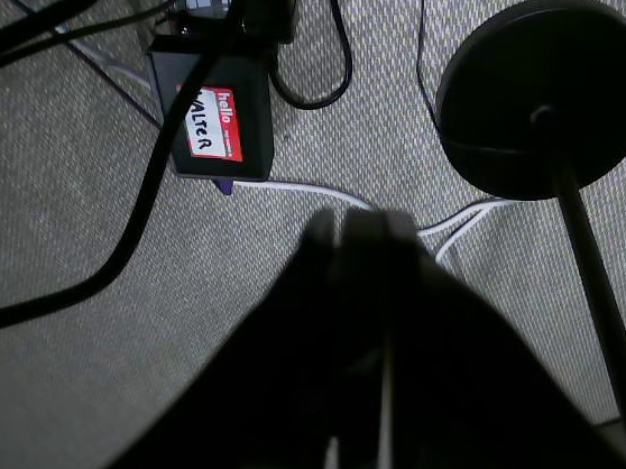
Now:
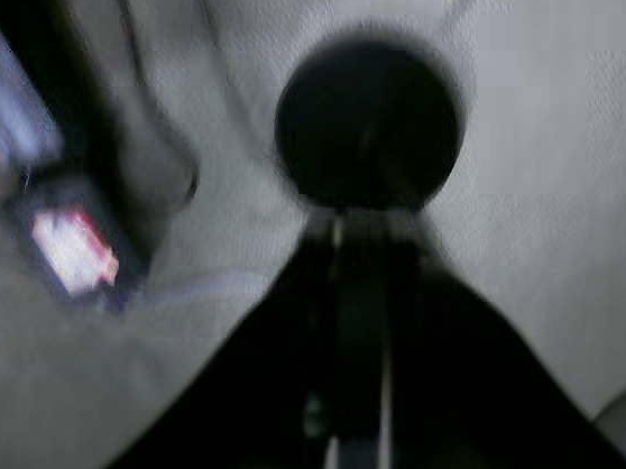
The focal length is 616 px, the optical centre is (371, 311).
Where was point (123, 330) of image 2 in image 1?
[209, 201]
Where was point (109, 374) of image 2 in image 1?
[178, 235]
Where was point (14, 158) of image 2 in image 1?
[178, 0]
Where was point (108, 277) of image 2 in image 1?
[227, 161]
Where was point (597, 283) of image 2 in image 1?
out of view
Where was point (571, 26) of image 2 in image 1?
out of view
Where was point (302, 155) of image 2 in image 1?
[464, 102]
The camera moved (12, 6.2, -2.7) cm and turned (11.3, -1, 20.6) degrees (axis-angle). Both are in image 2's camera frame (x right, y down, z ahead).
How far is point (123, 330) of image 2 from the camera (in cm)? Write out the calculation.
Same point in image 1: (209, 201)
Lens distortion: small
Without the rotation = (209, 201) rotated by (-11.3, 1, -20.6) degrees = (215, 382)
Parallax in x = 215 - 123 = 92 px
Pixels from centre = 215 - 371 = -156 px
Depth = (focal length * move right - pixels from centre * move ahead) / parallax = (616 * 12 - (-156) * (-2.7)) / 92 = (7392 - 421.2) / 92 = 6970.8 / 92 = 75.8 cm
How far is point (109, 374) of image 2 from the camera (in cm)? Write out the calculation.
Same point in image 1: (178, 235)
Lens distortion: small
Without the rotation = (178, 235) rotated by (-11.3, 1, -20.6) degrees = (196, 425)
Parallax in x = 196 - 109 = 87 px
Pixels from centre = 196 - 371 = -175 px
Depth = (focal length * move right - pixels from centre * move ahead) / parallax = (616 * 12 - (-175) * (-2.7)) / 87 = (7392 - 472.5) / 87 = 6919.5 / 87 = 79.5 cm
